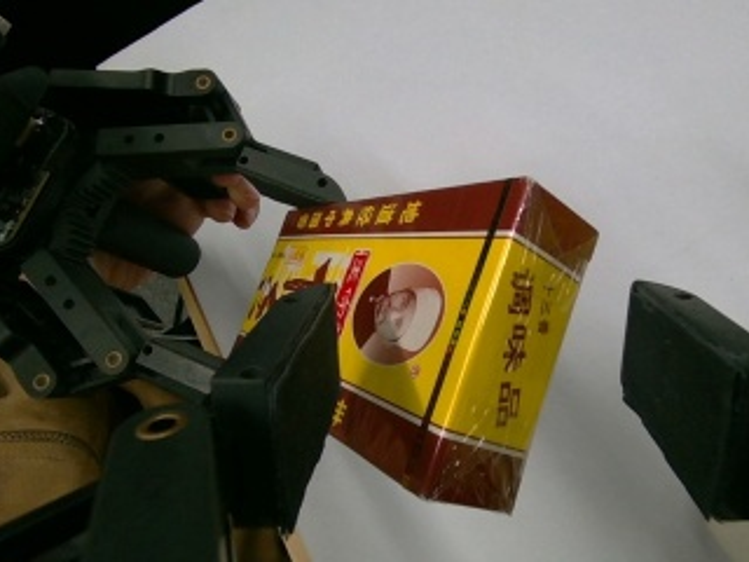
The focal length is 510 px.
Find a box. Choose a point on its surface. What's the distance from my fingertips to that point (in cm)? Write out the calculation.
Where the fingertips would meet: at (479, 310), depth ≈ 11.2 cm
Box: at (459, 352), depth ≈ 10.4 cm
Forward = object depth - fingertip depth = 10.4 - 11.2 = -0.8 cm
Right of the fingertips ≈ -0.5 cm
Down from the fingertips ≈ 0.8 cm
Total distance = sqrt(forward^2 + right^2 + down^2) = sqrt((-0.8)^2 + (-0.5)^2 + 0.8^2) = 1.2 cm
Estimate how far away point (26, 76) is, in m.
0.166
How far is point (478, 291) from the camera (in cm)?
10.5
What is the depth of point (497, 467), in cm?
10.9
